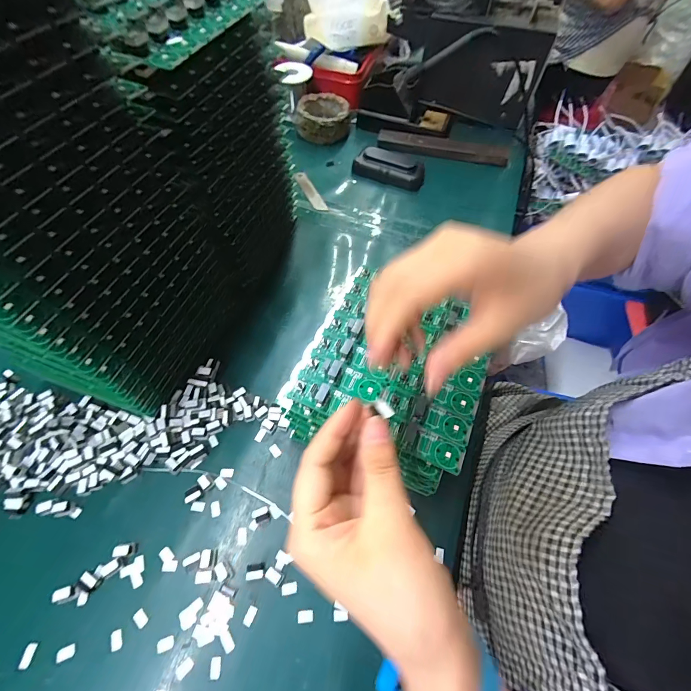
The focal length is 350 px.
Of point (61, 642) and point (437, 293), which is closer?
point (437, 293)

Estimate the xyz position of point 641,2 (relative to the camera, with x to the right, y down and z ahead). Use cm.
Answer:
(79.7, -92.2, 93.4)

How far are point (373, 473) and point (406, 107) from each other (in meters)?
0.593

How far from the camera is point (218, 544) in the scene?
0.938 feet

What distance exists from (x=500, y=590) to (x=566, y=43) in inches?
55.40

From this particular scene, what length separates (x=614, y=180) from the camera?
0.287 meters

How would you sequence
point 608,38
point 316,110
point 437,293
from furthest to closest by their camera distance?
point 608,38 → point 316,110 → point 437,293

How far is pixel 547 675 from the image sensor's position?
0.194m

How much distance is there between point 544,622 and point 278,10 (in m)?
0.870

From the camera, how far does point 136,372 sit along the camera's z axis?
28.4cm

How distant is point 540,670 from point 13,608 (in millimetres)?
368

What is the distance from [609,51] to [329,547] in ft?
4.911

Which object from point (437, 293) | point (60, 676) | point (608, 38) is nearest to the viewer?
point (437, 293)

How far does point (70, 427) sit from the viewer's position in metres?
0.320

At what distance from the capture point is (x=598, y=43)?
99.0cm

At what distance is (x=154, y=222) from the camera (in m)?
0.260

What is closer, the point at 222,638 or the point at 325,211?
the point at 222,638

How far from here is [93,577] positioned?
0.268 meters

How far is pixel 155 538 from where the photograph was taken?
0.947 ft

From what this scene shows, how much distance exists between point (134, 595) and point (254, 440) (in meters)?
0.142

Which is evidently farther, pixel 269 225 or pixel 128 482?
pixel 269 225

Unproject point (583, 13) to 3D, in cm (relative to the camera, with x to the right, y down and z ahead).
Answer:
(64.8, -90.5, 94.7)

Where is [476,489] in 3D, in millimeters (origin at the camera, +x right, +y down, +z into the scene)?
(135, 148, 359)
